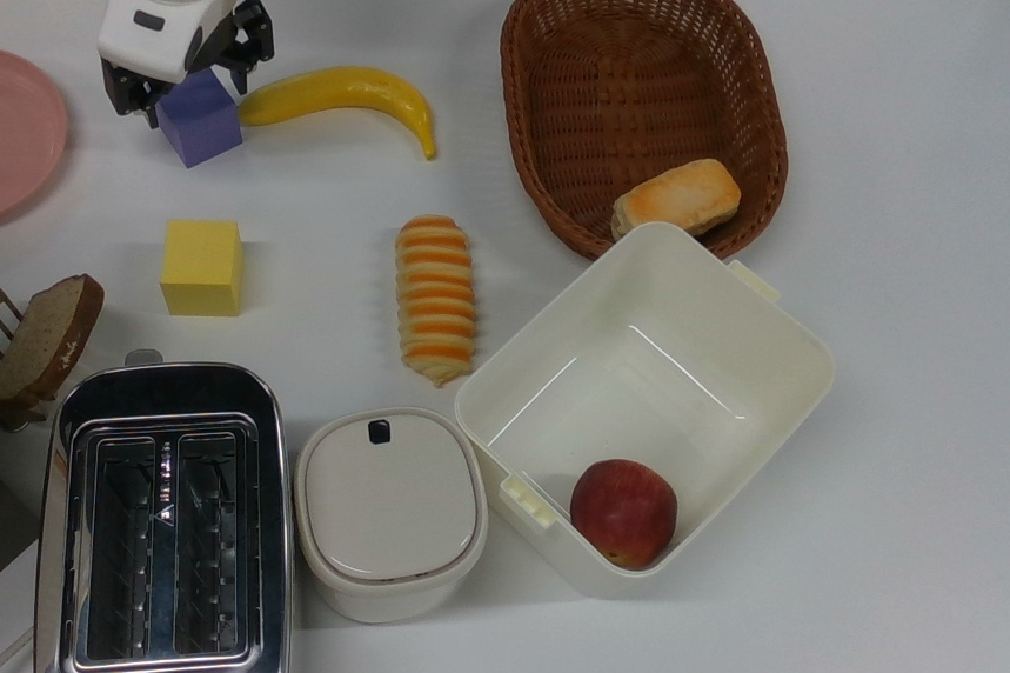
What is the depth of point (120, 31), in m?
0.743
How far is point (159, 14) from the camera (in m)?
0.743
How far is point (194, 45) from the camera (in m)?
0.761
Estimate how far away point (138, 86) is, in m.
0.898
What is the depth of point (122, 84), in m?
0.853
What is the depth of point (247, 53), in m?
0.919
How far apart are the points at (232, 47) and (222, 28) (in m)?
0.086
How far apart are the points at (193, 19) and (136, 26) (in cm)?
4.0
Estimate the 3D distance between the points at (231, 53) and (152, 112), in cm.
8.9
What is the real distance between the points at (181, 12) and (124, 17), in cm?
4.1
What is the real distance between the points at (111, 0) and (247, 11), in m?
0.155
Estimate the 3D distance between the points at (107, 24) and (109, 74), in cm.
12.3
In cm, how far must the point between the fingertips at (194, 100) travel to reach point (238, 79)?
4.5
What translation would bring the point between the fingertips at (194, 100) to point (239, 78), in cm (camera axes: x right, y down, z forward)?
4.3, -1.6, -1.6
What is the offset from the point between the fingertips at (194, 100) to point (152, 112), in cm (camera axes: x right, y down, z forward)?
-3.0, 2.0, -4.0
